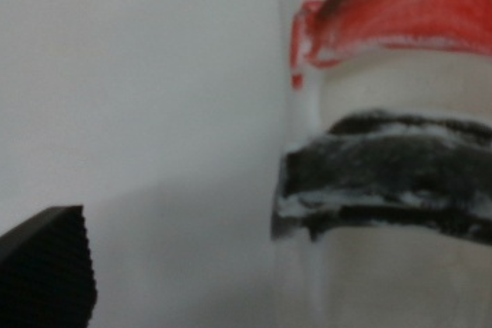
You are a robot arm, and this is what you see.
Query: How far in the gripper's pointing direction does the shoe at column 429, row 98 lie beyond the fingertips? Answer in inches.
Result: About 0.3 inches
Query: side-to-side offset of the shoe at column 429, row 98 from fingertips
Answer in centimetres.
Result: Right: 1.3 centimetres
